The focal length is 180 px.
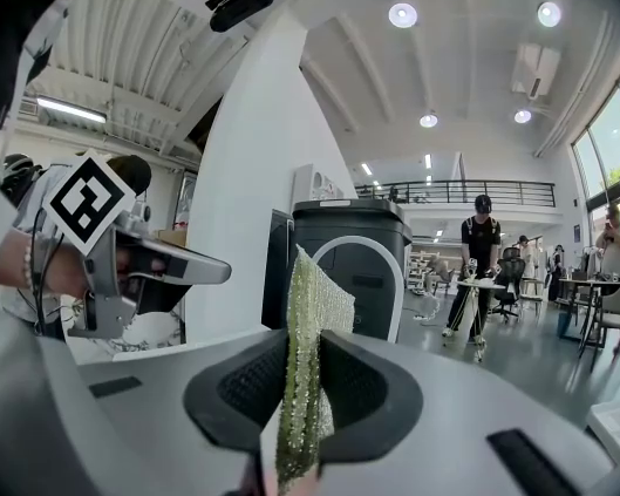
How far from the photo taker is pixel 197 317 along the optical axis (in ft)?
1.689

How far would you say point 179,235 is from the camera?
3.608 ft

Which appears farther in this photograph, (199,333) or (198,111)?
(198,111)

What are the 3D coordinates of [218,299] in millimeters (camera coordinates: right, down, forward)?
(-304, 173, 538)

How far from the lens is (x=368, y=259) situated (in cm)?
68.6

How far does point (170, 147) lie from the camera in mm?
2077

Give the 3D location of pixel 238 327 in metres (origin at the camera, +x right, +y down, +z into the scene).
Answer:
(-0.266, 0.298, 0.600)

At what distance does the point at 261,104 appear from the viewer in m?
0.609

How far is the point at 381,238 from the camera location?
68.7 cm

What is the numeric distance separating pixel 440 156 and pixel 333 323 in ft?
22.748

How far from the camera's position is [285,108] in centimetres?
72.4

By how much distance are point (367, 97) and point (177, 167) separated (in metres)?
5.109

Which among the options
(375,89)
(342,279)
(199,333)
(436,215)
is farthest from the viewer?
(436,215)

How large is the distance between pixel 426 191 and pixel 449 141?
1.817 m

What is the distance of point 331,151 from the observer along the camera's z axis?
269.2 cm

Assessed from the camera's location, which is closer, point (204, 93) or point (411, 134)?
point (204, 93)

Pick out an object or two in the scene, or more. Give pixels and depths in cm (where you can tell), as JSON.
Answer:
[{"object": "white column", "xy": [252, 188], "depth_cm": 62.4}, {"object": "railed balcony", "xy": [486, 188]}]

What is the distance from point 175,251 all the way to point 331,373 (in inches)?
6.29
